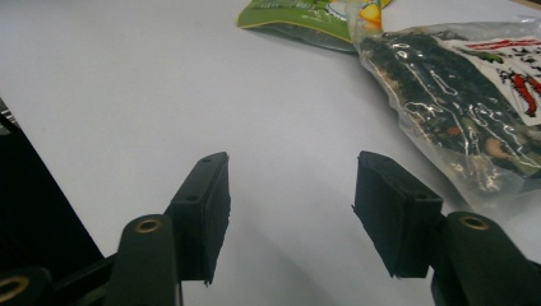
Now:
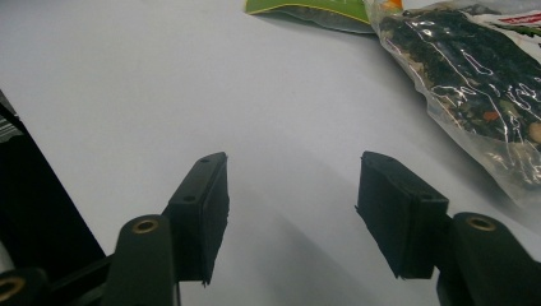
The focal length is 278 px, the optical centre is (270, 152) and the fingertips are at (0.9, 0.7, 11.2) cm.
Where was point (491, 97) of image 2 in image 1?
[455, 114]
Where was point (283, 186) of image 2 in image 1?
[274, 188]
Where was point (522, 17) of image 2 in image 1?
[485, 44]
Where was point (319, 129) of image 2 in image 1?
[306, 137]
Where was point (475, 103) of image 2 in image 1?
[441, 119]
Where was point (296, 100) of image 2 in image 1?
[284, 110]
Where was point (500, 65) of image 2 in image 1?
[464, 86]
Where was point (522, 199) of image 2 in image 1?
[477, 204]
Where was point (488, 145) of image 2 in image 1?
[450, 157]
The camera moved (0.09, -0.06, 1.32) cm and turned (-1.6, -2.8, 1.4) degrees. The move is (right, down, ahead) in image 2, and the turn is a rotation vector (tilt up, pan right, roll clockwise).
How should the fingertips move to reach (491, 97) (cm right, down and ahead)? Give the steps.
In image 1: (455, 114)
Lens distortion: small
With the camera's turn undone = (455, 114) rotated by (1.6, 2.8, -1.4) degrees = (475, 100)
Disparity in x = 475 - 491 = -16 px
Pixels from centre = 475 - 270 = 205 px
Depth = (focal length · move right - pixels from centre · move ahead) / disparity = (278 · 0.09 - 205 · 1.32) / (-16) = (25.02 - 270.6) / (-16) = -245.58 / (-16) = 15.3 cm
Right of the camera ≈ 12.3 cm
Down from the camera ≈ -3.1 cm
Offset = (right, down, depth) - fingertips = (12.3, -3.1, 15.3) - (0.9, 0.7, 11.2) = (11.4, -3.8, 4.1) cm
Would the fingertips close on that exact spot? no
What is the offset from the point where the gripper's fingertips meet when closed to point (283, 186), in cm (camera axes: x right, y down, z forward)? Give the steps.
In image 1: (274, 188)
Lens distortion: small
With the camera's turn undone = (274, 188) rotated by (1.6, 2.8, -1.4) degrees = (288, 180)
Disparity in y = 180 - 186 = -6 px, too small to triangulate
Depth ≈ 14.7 cm
Right of the camera = (x - centre x) · depth / focal length = (283 - 270) · 14.7 / 278 = 0.7 cm
Down from the camera = (y - centre y) · depth / focal length = (186 - 152) · 14.7 / 278 = 1.8 cm
Offset = (right, down, depth) - fingertips = (0.7, 1.8, 14.7) - (0.9, 0.7, 11.2) = (-0.2, 1.1, 3.5) cm
Would the fingertips close on that exact spot? no
